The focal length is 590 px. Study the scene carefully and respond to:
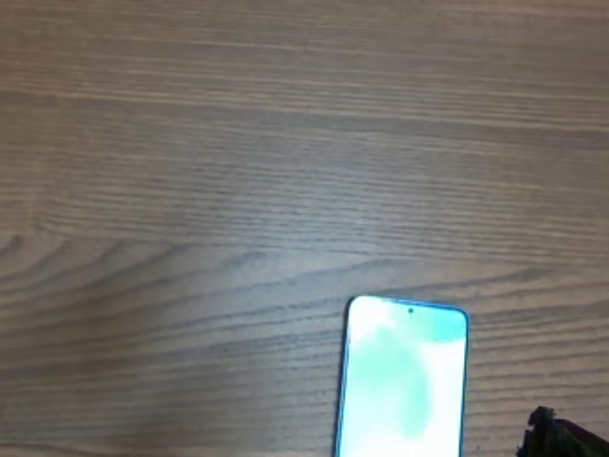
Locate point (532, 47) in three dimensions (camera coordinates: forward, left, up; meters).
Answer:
(0.418, -0.155, 0.124)

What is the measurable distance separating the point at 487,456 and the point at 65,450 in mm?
251

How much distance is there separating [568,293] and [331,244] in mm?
157

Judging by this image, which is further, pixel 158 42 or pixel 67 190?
pixel 158 42

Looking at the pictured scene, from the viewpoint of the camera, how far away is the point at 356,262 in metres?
0.371

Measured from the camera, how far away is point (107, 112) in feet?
1.181

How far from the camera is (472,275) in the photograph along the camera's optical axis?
0.383m

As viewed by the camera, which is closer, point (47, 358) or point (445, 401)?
point (47, 358)

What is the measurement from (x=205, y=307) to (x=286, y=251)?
0.061 metres

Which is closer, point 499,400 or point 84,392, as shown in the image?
point 84,392

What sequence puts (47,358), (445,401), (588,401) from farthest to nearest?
(588,401) → (445,401) → (47,358)

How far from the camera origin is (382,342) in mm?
357

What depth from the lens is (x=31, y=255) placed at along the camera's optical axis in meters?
0.337

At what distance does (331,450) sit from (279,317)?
85 mm

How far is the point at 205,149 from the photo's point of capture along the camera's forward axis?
14.44 inches

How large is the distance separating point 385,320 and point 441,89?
160 mm

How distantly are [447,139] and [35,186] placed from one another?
0.264m

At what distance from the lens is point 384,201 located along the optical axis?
0.381 m

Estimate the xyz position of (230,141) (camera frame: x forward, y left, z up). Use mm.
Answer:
(371, 48, 55)

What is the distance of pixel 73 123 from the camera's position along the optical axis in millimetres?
355

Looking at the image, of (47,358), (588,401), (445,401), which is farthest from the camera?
(588,401)

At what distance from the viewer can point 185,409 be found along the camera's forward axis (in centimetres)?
33.8

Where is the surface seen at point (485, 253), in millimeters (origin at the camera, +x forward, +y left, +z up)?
(386, -114, -16)
